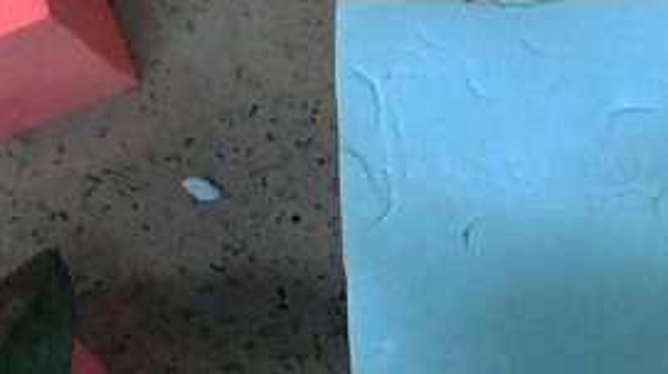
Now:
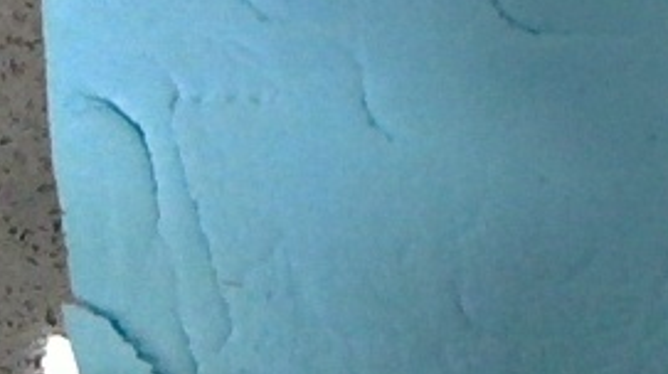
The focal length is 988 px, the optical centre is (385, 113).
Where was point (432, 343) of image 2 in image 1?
moved
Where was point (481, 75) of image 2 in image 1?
moved
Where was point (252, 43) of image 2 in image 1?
moved
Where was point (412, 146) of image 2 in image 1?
moved
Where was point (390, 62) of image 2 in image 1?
moved
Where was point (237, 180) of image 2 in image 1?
moved
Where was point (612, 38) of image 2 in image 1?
moved
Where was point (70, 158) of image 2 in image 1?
moved
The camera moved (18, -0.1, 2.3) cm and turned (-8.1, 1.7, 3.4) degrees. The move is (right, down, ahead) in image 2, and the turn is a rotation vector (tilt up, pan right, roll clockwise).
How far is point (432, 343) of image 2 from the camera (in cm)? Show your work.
In image 1: it moved, so can't triangulate
Estimated depth ≈ 6.2 cm
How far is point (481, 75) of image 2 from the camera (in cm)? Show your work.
In image 1: it moved, so can't triangulate
Estimated depth ≈ 6.2 cm
